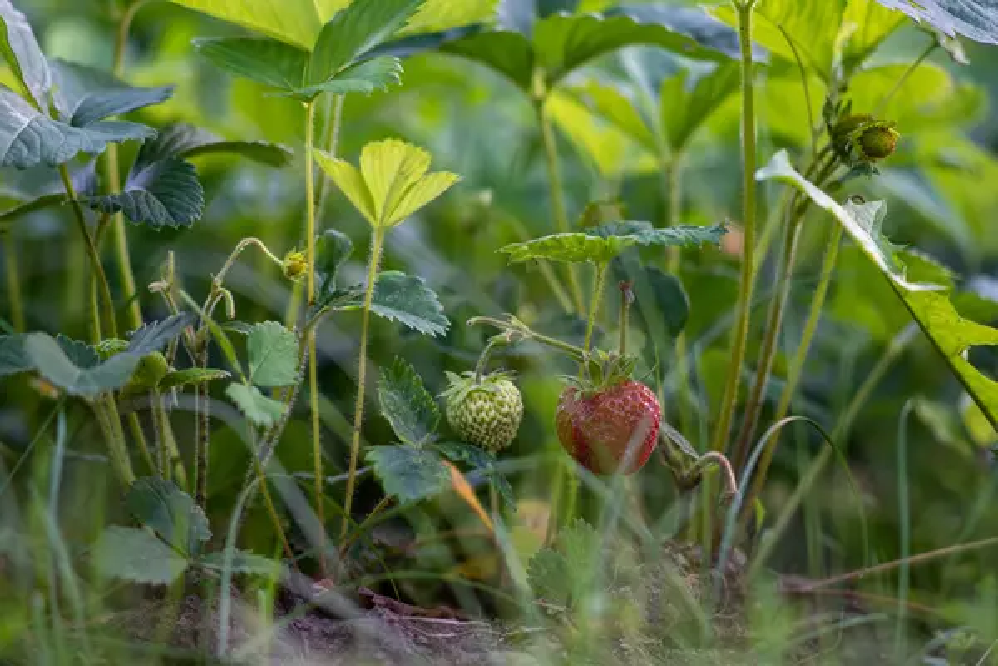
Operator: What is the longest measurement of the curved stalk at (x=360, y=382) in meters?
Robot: 0.073
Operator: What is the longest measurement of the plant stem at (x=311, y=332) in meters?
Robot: 0.110
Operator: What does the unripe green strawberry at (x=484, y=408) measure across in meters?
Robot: 0.019
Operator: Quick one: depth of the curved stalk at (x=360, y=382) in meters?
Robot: 0.381
